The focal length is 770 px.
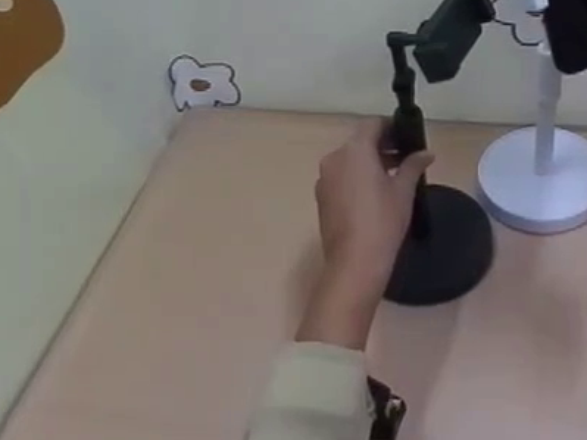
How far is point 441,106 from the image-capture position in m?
0.793

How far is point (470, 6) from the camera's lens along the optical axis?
50.7 cm

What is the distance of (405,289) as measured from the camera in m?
0.675

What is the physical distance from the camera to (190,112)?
2.914 ft

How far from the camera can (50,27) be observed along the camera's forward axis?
648mm

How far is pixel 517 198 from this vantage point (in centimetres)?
69.0

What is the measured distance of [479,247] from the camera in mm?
682

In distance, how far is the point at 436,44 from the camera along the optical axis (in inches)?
18.67

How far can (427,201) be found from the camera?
71.6cm
